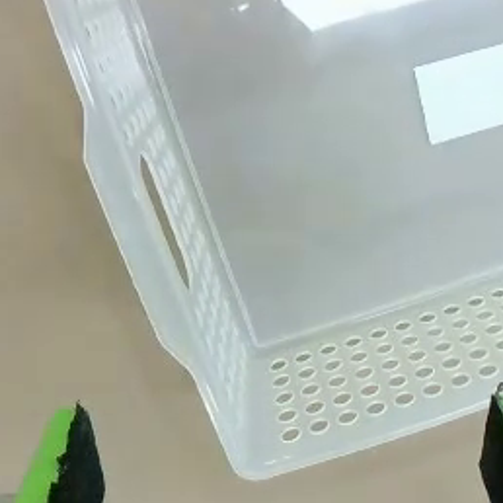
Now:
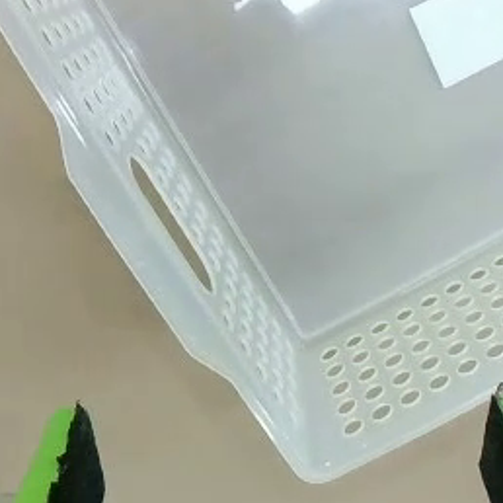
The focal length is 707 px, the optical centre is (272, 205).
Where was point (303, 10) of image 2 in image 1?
[317, 46]
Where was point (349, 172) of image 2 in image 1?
[329, 203]
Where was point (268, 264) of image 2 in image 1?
[238, 272]
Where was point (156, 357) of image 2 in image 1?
[117, 338]
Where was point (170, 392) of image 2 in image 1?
[123, 373]
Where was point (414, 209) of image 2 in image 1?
[381, 248]
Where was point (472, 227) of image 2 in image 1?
[430, 274]
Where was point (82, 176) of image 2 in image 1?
[97, 165]
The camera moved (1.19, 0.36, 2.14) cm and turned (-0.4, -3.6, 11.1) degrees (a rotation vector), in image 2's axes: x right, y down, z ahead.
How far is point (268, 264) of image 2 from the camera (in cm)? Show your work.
Match in image 1: (238, 272)
Lens distortion: small
Corrected for the turn = (238, 272) rotated by (0.4, 3.6, -11.1) degrees = (295, 268)
Shift in x = 295 - 268 = 27 px
Pixels from centre = 295 - 272 = 23 px
Depth = (focal length · move right - pixels from centre · move ahead) / shift = (707 · 1.19 - 23 · 2.14) / 27 = (841.33 - 49.22) / 27 = 792.11 / 27 = 29.3 cm
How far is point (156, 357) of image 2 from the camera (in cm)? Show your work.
Match in image 1: (117, 338)
Lens distortion: small
Corrected for the turn = (117, 338) rotated by (0.4, 3.6, -11.1) degrees = (190, 354)
Shift in x = 190 - 156 = 34 px
Pixels from centre = 190 - 272 = -82 px
Depth = (focal length · move right - pixels from centre · move ahead) / shift = (707 · 1.19 - (-82) · 2.14) / 34 = (841.33 - (-175.48)) / 34 = 1016.81 / 34 = 29.9 cm
